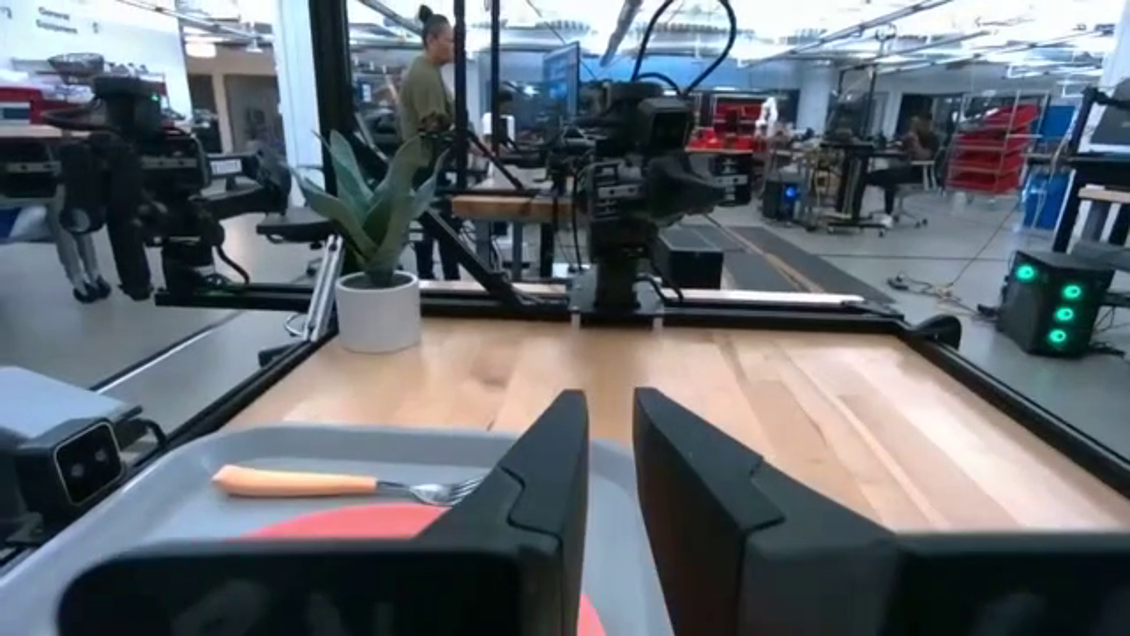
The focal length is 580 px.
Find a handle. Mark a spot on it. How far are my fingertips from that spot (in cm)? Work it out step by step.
Where the fingertips would meet: at (620, 413), depth ≈ 10.9 cm
Handle: at (244, 483), depth ≈ 39.4 cm
Forward = object depth - fingertip depth = 39.4 - 10.9 = 28.5 cm
Right of the fingertips ≈ -23.2 cm
Down from the fingertips ≈ 9.7 cm
Straight-line distance = √(forward² + right² + down²) = √(28.5² + (-23.2)² + 9.7²) = 38.0 cm
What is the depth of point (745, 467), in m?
0.07
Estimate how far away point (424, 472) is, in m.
0.43
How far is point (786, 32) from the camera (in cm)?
480.7
